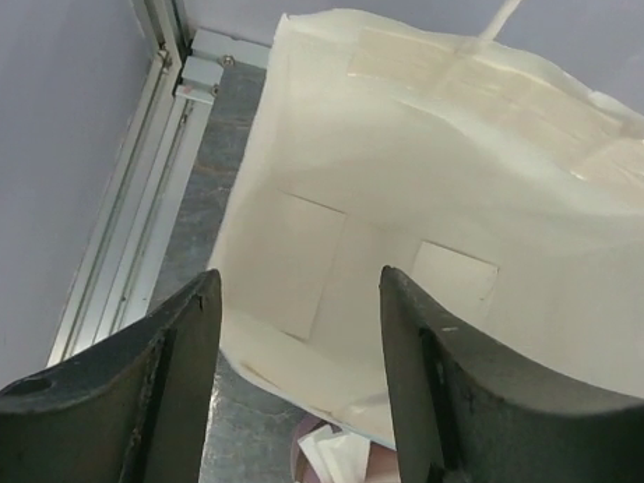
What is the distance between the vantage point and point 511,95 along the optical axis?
0.231 meters

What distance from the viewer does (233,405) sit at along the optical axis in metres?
0.431

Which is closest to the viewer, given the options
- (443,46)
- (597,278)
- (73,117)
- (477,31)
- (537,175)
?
(443,46)

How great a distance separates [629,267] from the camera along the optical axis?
0.972 feet

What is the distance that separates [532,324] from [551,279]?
0.110 ft

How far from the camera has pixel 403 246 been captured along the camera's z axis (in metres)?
0.467

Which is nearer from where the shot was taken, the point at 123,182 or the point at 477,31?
the point at 477,31

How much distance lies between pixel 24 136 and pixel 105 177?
0.157 m

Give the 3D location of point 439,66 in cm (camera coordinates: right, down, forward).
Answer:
(4.9, -7.4, 22.7)

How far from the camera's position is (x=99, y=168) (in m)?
0.453

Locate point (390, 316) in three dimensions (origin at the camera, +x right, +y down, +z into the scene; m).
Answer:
(0.016, 0.017, 0.131)

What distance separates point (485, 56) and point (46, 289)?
0.361 meters

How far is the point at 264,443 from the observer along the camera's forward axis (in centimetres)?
43.0

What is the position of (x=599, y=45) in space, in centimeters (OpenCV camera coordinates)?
(19.9, -14.1, 38.9)

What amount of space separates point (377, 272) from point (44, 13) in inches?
11.98

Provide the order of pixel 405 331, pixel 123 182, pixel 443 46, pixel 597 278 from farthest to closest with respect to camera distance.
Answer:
pixel 123 182 → pixel 597 278 → pixel 443 46 → pixel 405 331

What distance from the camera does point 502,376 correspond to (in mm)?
80

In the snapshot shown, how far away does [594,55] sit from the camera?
1.313ft

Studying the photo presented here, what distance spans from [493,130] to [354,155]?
0.354 ft

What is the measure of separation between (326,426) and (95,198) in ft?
1.069

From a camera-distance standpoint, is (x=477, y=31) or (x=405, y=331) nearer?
(x=405, y=331)

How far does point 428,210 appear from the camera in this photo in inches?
16.06

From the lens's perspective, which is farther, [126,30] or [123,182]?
[123,182]
